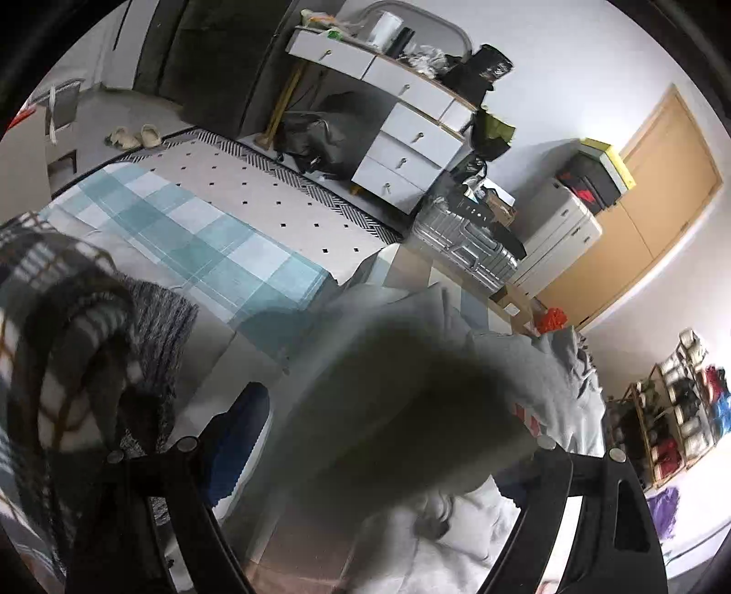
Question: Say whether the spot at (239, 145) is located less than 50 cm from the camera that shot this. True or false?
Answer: False

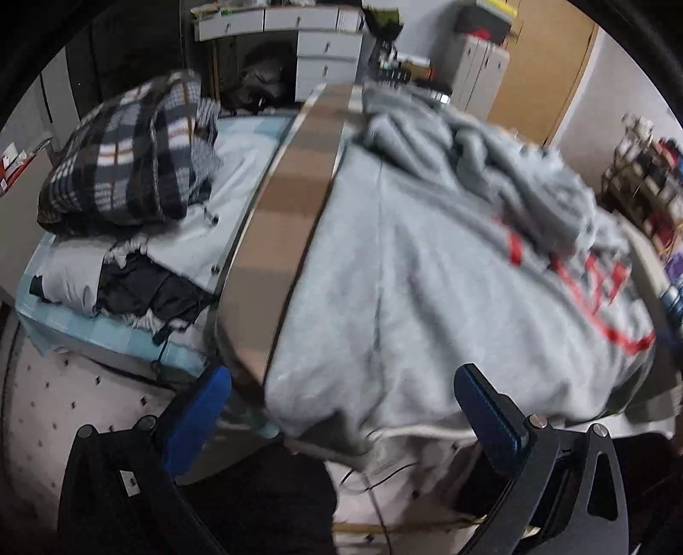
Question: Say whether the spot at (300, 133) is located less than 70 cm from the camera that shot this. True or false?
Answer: True

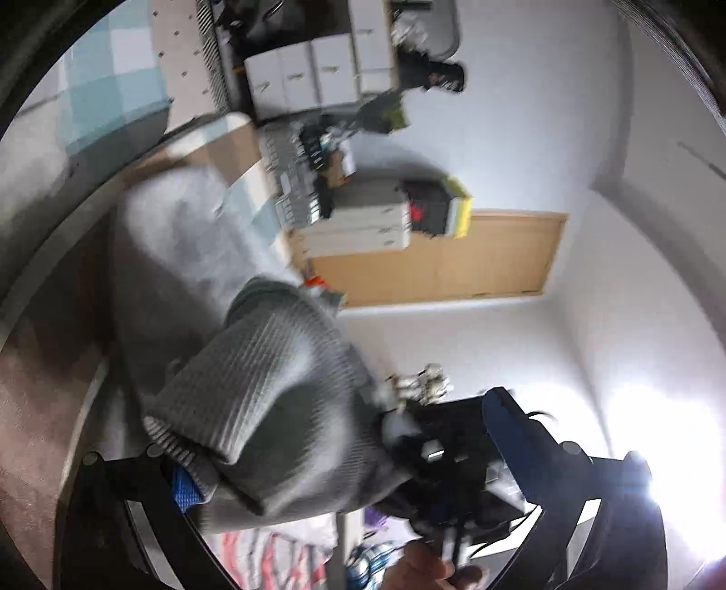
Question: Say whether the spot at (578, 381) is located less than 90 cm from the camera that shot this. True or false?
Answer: False

